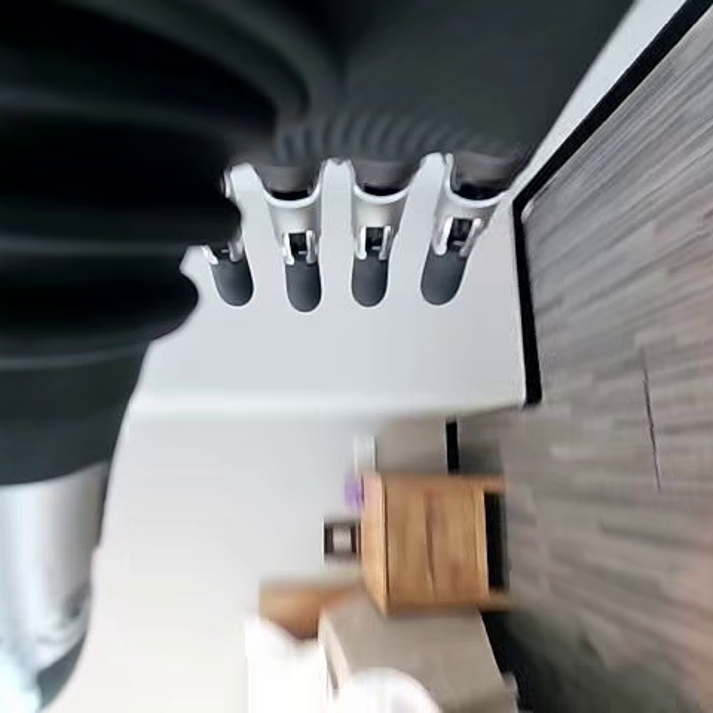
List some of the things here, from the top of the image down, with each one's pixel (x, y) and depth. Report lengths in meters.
purple object: [354, 489]; 1.669 m
wooden nightstand: [424, 536]; 1.412 m
white pillow: [285, 675]; 1.436 m

